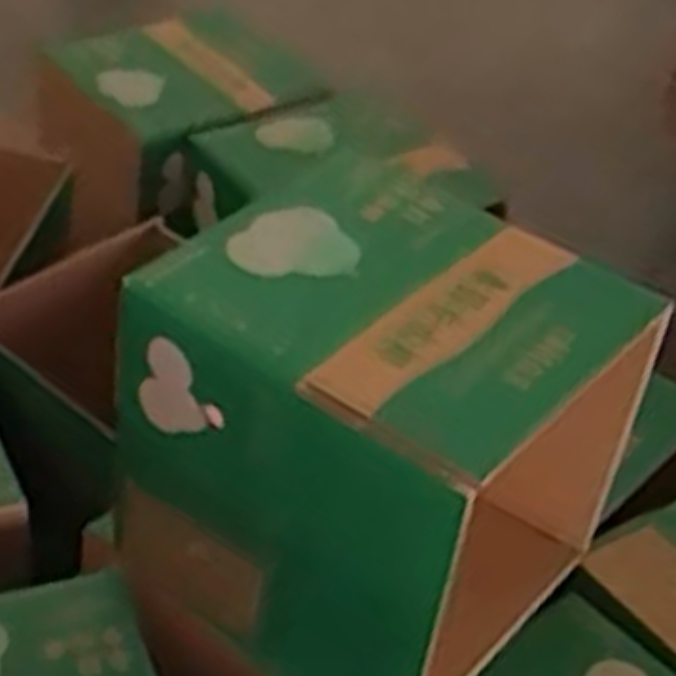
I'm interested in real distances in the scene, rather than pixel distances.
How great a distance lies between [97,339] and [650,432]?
548 millimetres

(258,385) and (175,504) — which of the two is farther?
(175,504)

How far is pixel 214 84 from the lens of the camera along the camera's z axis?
1775mm

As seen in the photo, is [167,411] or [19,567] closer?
[167,411]

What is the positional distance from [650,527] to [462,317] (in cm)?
36.7

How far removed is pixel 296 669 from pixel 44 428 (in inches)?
13.84

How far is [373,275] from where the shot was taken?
3.257 ft

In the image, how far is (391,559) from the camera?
3.014ft

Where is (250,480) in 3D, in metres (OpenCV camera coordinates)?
(-0.061, 0.100, 0.971)

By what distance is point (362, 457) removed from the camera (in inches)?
34.71

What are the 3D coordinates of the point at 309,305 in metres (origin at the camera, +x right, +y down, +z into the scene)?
(-0.020, -0.022, 0.956)

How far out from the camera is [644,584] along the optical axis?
3.846 ft

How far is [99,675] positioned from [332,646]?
173 millimetres

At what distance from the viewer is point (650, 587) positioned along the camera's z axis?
1171 millimetres

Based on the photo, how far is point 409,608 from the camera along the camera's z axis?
93.3 centimetres

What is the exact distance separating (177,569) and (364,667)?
6.81 inches

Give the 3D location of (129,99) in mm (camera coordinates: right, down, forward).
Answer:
(-263, -299, 1766)

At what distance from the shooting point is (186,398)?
3.165 feet

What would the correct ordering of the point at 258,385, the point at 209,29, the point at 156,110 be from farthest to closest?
the point at 209,29 > the point at 156,110 > the point at 258,385

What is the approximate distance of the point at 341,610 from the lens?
0.980 m

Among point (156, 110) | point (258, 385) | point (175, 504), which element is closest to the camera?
point (258, 385)

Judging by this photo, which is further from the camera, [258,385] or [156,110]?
[156,110]

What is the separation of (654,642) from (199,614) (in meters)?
0.364
